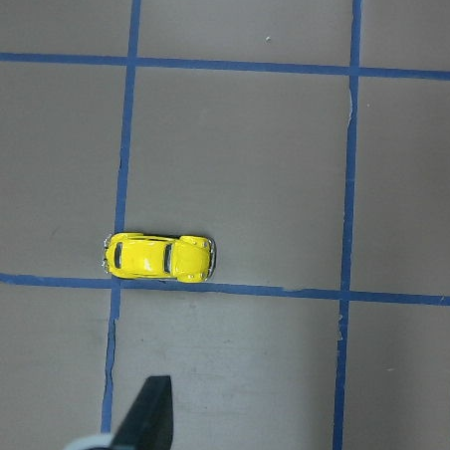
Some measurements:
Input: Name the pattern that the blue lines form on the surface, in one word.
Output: grid
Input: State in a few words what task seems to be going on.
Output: possibly picking up or moving a toy car
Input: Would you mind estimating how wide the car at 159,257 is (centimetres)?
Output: Around 4.2 cm.
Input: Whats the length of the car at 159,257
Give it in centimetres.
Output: Around 11.0 cm.
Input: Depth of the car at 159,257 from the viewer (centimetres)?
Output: Around 45.3 cm.
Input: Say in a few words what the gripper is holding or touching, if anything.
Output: nothing visible
